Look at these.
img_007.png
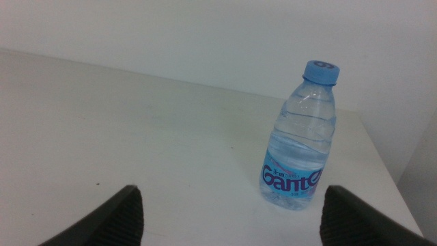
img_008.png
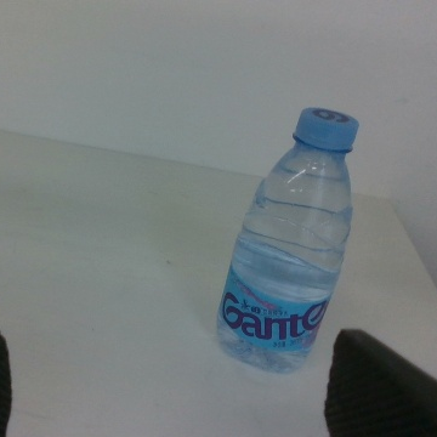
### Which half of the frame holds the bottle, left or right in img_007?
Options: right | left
right

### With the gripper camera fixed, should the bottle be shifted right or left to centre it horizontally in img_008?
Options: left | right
left

